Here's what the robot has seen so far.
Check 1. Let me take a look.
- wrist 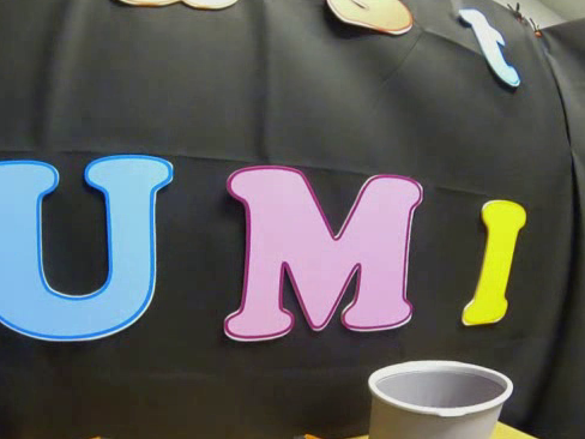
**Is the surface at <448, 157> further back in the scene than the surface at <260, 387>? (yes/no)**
Yes

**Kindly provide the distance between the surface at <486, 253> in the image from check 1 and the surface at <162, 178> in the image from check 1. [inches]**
24.3 inches

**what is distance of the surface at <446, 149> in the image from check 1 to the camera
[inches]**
26.5 inches

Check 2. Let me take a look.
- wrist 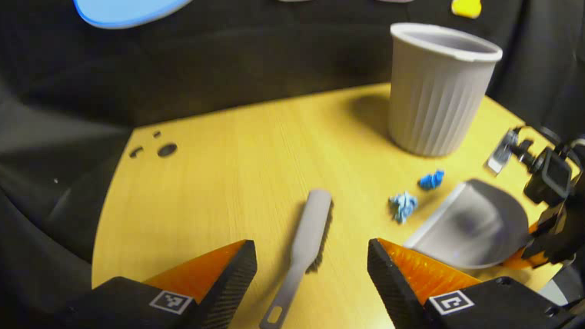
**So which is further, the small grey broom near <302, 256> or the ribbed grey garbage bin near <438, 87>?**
The ribbed grey garbage bin

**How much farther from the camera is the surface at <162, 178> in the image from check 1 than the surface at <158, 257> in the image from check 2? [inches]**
7.4 inches

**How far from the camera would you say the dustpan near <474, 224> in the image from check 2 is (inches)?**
12.3 inches

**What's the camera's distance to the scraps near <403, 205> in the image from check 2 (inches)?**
14.4 inches

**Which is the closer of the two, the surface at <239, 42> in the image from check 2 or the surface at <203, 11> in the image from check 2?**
The surface at <203, 11> in the image from check 2

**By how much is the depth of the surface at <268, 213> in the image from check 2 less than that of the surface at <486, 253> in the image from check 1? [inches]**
12.2 inches

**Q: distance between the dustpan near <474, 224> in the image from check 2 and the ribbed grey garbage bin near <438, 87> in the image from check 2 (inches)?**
10.8 inches

